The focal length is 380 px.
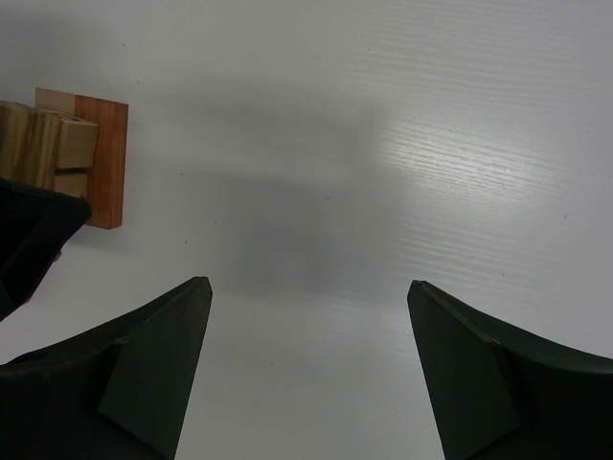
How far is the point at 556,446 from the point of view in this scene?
63 millimetres

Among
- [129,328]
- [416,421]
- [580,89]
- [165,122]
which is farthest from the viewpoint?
[416,421]

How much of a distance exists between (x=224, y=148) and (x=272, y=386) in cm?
18.6

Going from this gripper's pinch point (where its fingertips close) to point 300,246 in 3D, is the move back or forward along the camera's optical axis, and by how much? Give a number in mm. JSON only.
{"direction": "forward", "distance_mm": 120}

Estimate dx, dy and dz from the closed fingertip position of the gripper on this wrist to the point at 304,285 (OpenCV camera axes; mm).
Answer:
(-4, 15, 126)

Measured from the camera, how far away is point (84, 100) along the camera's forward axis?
0.823ft

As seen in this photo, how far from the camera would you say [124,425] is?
82 mm

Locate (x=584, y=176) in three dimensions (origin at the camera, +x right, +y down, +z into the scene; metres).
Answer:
(0.171, -0.037, 0.235)

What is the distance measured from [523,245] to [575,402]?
219 mm

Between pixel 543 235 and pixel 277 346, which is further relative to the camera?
pixel 277 346

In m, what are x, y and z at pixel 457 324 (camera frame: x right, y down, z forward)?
(0.038, 0.024, 0.099)

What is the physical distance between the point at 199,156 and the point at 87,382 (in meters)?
0.215

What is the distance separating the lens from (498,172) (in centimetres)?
24.1

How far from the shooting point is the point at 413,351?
27.5cm

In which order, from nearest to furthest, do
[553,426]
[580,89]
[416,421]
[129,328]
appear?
[553,426] < [129,328] < [580,89] < [416,421]

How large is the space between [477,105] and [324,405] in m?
0.242

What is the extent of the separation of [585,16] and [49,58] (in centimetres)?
34.6

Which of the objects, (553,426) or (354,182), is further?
(354,182)

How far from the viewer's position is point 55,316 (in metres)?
0.309

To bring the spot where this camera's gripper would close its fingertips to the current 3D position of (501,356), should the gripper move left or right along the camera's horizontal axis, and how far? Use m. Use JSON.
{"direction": "right", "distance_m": 0.042}

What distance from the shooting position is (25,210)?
0.182 m

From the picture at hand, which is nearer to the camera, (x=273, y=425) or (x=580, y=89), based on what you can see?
(x=580, y=89)

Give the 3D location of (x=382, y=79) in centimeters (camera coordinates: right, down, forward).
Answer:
(4.4, -9.8, 23.7)

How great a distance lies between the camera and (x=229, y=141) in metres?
0.258

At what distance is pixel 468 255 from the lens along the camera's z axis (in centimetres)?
25.5

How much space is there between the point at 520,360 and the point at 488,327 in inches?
0.90

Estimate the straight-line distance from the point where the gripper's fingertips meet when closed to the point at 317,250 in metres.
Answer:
0.119
